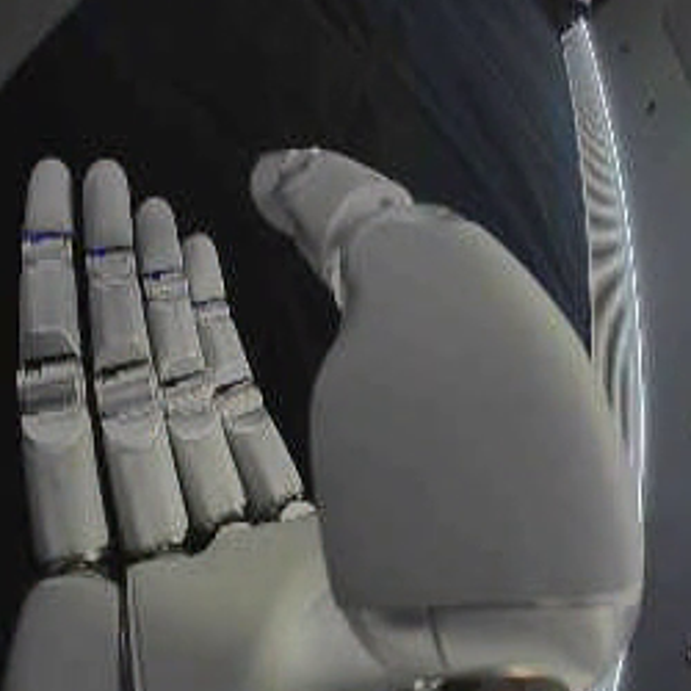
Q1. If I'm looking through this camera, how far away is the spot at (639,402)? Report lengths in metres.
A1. 1.299 m from the camera.

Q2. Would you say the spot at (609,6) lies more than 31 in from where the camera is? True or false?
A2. True.

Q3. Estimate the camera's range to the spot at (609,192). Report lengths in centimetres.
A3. About 165.6 cm.

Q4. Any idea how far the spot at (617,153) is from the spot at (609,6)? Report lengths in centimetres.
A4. Somewhere around 110.7 cm.

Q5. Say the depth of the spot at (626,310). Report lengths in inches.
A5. 56.9 in.

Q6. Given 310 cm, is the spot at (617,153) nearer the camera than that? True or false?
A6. True.

